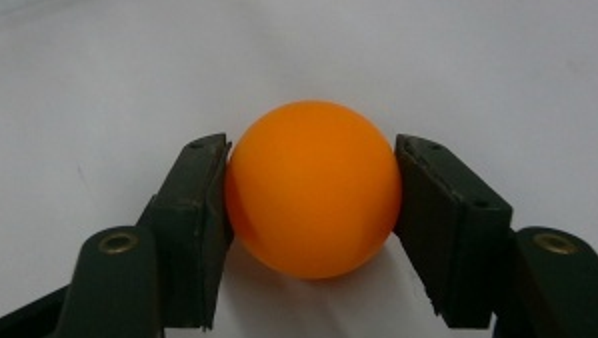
1. Say which is nearer to the lens: the orange ball at column 313, row 187 or point column 493, row 143.
a: point column 493, row 143
b: the orange ball at column 313, row 187
b
2. Point column 515, row 151 is further than point column 339, row 117 by how much?
a: 9.2 centimeters
b: 5.6 centimeters
c: 3.4 centimeters
d: 15.1 centimeters
b
3. Along the viewing direction, how far away is point column 247, row 25?
a: 13.9 centimeters
b: 45.2 centimeters
c: 30.5 centimeters
d: 20.6 centimeters
a
4. whats closer to the camera point column 241, row 183 or point column 193, row 117
a: point column 241, row 183
b: point column 193, row 117
a
